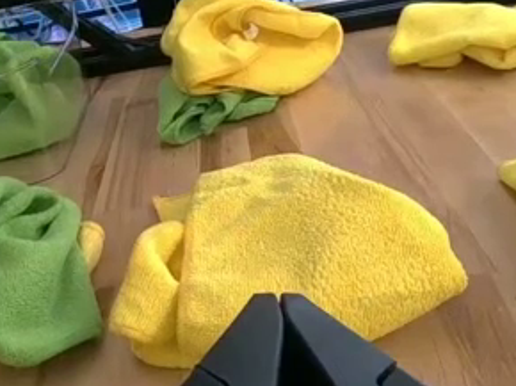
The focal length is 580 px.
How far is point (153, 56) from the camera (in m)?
0.736
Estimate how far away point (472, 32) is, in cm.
54.5
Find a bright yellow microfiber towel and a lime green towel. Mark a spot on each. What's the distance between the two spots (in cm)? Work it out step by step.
Bright yellow microfiber towel: pixel (244, 41), depth: about 55.3 cm
Lime green towel: pixel (193, 114), depth: about 54.6 cm
Gap in the image plane: about 8.7 cm
Depth gap = 55.3 - 54.6 = 0.7 cm
Straight-line distance = sqrt(gap in the image plane^2 + depth gap^2) = sqrt(8.7^2 + 0.7^2) = 8.7 cm
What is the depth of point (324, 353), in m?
0.079
